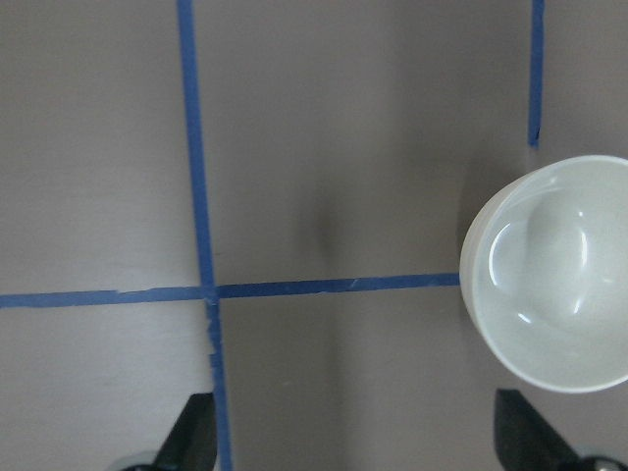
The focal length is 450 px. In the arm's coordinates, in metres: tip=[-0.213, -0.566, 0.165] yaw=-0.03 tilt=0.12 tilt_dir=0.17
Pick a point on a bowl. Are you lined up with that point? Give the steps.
Bowl: at (544, 257)
Going straight down, the gripper lands at: (307, 295)
Gap right in the image ~ 0.181 m
Gap up in the image ~ 0.022 m
Image right, in the arm's axes = (cos(yaw), sin(yaw)) = (cos(-0.03), sin(-0.03)) = (1.000, -0.030)
Image up, in the arm's axes = (-sin(yaw), cos(yaw)) = (0.030, 1.000)
Move = gap right * image right + gap up * image up = 0.181 * (1.000, -0.030) + 0.022 * (0.030, 1.000) = (0.182, 0.017) m
Goal = tip + move = (-0.213, -0.566) + (0.182, 0.017) = (-0.031, -0.549) m
Length of the move = sqrt(0.182**2 + 0.017**2) = 0.183 m
Lined up (within 0.02 m)? 0.183 >= 0.02, so no
